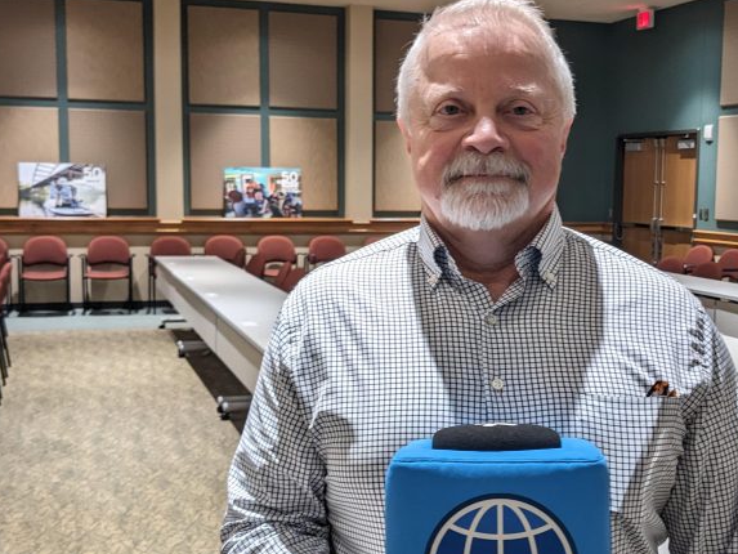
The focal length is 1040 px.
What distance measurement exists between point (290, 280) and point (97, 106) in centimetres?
486

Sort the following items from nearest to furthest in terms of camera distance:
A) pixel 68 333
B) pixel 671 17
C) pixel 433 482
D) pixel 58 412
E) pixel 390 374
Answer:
pixel 433 482 < pixel 390 374 < pixel 58 412 < pixel 68 333 < pixel 671 17

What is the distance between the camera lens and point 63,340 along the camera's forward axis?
416 inches

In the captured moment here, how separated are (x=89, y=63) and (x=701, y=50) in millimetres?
7432

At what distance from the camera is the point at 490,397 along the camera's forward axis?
4.37 ft

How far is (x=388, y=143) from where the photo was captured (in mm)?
14089

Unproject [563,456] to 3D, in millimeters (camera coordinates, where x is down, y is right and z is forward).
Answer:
(178, 192, 1015)

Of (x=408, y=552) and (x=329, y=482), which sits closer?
(x=408, y=552)

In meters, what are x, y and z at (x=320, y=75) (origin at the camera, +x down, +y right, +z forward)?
(-2.63, -0.63, 13.86)

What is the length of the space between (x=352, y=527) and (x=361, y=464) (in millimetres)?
97

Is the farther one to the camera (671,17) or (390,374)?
(671,17)

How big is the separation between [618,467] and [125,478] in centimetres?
494

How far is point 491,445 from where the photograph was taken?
3.44ft

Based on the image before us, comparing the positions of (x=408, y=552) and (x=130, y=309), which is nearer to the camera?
(x=408, y=552)

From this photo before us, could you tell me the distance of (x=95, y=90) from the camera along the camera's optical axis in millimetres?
13116

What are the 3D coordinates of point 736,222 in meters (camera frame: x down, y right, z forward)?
(-0.64, 4.28, 11.95)

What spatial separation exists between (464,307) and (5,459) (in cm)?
541

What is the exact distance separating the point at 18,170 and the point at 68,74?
1.32m

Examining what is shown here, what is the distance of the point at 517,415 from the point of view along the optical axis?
4.32ft

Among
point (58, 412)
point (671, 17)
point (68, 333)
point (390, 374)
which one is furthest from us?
point (671, 17)

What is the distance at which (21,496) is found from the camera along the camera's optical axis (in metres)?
5.54

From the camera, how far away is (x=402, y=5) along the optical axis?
539 inches

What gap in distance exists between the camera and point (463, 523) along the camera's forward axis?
3.33 ft
